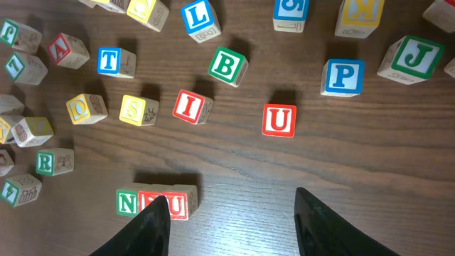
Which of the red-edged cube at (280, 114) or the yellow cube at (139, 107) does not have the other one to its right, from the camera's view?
the red-edged cube

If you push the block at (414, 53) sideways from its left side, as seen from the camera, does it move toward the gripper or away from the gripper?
away from the gripper

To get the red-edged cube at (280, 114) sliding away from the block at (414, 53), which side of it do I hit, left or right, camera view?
right

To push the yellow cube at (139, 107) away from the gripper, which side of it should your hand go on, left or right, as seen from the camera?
right

